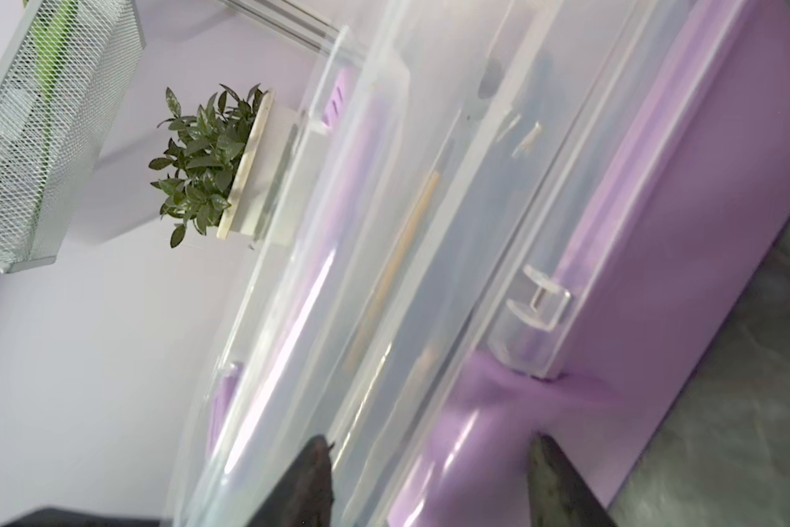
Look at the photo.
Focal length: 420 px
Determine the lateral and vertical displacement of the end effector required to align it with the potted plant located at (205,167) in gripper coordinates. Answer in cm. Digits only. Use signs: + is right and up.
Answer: [-21.5, -4.6]
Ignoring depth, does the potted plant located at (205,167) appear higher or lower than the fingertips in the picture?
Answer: higher
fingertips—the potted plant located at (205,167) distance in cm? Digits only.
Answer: 39.1
